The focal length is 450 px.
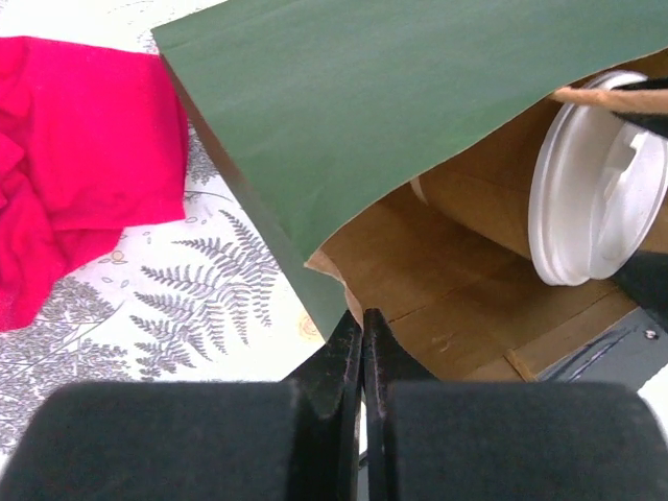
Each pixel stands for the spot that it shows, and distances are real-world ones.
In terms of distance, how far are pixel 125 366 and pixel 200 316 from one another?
64 mm

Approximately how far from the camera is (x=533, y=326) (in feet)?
0.633

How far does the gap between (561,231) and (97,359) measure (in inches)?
12.96

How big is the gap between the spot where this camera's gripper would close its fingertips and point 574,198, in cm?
8.9

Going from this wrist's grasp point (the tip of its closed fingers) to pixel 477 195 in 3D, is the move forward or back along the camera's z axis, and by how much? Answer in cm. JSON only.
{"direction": "forward", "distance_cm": 4.9}

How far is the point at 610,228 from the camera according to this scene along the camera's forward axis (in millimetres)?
173

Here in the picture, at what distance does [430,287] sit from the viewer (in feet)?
0.734

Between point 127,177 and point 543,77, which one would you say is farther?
point 127,177

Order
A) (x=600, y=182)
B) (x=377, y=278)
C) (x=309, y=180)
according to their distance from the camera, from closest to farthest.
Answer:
(x=309, y=180) < (x=600, y=182) < (x=377, y=278)

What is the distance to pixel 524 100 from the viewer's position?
5.05 inches

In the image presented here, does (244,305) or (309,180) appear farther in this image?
(244,305)

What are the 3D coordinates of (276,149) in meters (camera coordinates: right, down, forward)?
(-0.019, -0.033, 0.149)

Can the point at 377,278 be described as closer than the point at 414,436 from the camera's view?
No

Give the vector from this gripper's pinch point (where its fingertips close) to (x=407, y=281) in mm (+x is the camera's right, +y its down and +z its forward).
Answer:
(27, -5, 80)

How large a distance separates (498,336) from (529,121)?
0.304 ft

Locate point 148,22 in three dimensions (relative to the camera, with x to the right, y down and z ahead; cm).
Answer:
(-14.0, -17.3, 35.3)

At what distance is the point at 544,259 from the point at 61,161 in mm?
320

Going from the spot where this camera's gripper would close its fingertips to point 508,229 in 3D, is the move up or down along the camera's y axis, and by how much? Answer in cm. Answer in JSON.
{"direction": "up", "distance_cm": 3.0}

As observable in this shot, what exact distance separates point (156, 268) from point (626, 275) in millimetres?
311

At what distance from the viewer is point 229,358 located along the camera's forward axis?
36.2cm

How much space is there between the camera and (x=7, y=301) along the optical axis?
0.292 m

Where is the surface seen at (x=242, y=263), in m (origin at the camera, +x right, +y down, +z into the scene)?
(-0.071, 0.010, 0.364)

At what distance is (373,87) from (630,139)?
9.6 cm

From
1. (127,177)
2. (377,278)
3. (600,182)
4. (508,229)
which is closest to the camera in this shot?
(600,182)

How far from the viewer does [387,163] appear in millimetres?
129

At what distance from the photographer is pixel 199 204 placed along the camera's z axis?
358 mm

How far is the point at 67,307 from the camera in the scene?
342mm
